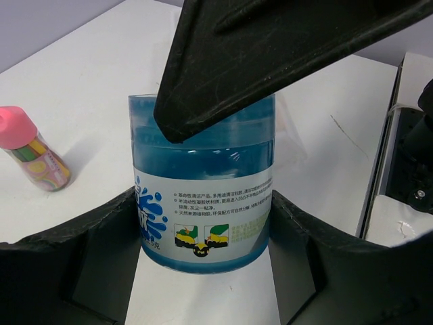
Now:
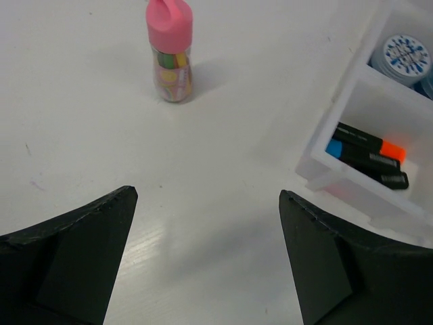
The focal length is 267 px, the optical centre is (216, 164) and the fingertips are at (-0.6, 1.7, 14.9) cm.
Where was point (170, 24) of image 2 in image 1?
[5, 124]
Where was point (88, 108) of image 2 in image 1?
out of view
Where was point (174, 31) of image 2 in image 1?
[13, 127]
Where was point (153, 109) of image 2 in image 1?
[45, 204]
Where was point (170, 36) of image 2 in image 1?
[11, 132]
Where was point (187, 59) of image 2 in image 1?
[43, 145]
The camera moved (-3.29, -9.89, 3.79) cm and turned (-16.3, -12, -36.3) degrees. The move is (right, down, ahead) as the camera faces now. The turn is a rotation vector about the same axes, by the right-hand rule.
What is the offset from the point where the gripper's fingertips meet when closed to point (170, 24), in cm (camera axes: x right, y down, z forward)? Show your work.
In image 1: (5, 124)
Lens distortion: small
Corrected for the turn = (5, 124) rotated by (16.3, 12, 36.3) degrees = (144, -53)
Disparity in y = -53 − 24 = -77 px
Pixels from centre = -53 − 164 = -217 px
Depth = (focal length × move down − pixels from centre × move ahead) ÷ disparity = (267 × (-9.89) − (-217) × 3.79) ÷ (-77) = (-2640.63 − (-822.43)) ÷ (-77) = -1818.2 ÷ (-77) = 23.6 cm
Right of the camera = (x − centre x) × depth ÷ focal length = (170 − 216) × 23.6 ÷ 267 = -4.1 cm
Down from the camera = (y − centre y) × depth ÷ focal length = (24 − 164) × 23.6 ÷ 267 = -12.4 cm
From the fingertips = (right, down, depth) − fingertips = (-4.1, -12.4, 23.6) − (-0.6, 1.7, 14.9) = (-3.5, -14.1, 8.7) cm
Is that point where the fingertips would close? no
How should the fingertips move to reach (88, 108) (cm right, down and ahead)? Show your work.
In image 1: out of view, so can't triangulate
Depth by eye ≈ 32.7 cm
Right of the camera ≈ -15.9 cm
Down from the camera ≈ -7.0 cm
From the fingertips = (right, down, depth) − fingertips = (-15.9, -7.0, 32.7) − (-0.6, 1.7, 14.9) = (-15.3, -8.7, 17.8) cm
Is that point where the fingertips would close? no
